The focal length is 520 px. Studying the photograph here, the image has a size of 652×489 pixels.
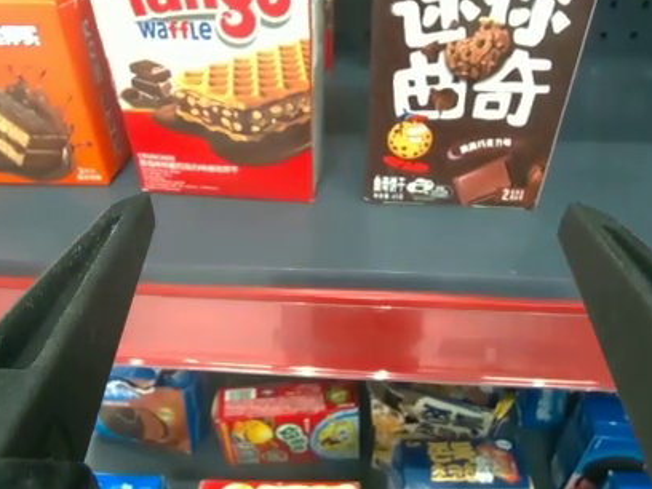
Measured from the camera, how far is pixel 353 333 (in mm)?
229

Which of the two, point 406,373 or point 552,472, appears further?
point 552,472

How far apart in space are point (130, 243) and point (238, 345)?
13.1 cm

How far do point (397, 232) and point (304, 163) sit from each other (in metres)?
0.055

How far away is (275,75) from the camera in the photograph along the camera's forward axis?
22.6 cm

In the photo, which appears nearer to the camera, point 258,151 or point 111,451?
point 258,151

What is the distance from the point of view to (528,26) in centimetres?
21.4

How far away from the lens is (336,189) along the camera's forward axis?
0.905ft

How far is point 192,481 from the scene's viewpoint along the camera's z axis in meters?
0.528

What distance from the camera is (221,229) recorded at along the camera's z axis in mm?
250

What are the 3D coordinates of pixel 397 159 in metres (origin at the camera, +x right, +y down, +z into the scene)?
(0.034, -0.041, 0.254)

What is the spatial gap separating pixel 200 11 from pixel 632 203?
231 millimetres

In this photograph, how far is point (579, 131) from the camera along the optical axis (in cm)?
33.2

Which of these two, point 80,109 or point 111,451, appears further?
point 111,451

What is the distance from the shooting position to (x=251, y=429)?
52.2 centimetres

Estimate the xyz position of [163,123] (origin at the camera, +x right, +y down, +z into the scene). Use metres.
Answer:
(-0.075, -0.056, 0.240)

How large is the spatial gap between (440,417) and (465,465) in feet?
0.206

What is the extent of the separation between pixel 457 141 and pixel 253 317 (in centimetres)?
12.4

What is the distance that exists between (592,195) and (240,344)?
0.646 ft

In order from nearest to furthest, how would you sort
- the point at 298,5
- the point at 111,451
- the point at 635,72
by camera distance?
the point at 298,5, the point at 635,72, the point at 111,451

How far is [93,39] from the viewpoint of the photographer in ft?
0.785

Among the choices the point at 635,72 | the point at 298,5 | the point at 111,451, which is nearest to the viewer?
the point at 298,5

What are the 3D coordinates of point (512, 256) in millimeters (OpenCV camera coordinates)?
(84, 5, 239)
